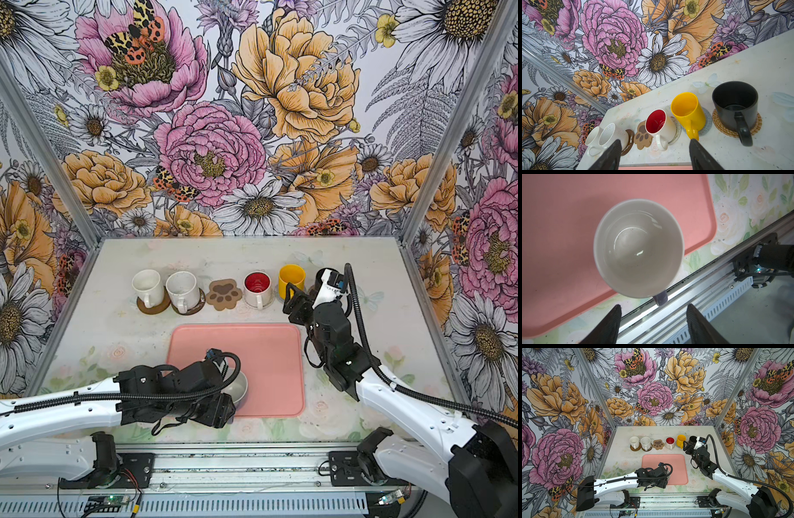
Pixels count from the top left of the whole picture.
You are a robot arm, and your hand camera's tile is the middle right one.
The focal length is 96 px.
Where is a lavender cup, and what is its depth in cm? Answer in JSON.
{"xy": [638, 248], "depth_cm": 16.6}
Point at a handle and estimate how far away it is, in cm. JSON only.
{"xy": [661, 299], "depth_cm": 11.8}
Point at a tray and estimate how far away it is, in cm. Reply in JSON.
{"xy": [559, 218], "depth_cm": 13.5}
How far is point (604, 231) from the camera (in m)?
0.085
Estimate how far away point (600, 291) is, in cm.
16.1
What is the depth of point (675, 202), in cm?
18.9
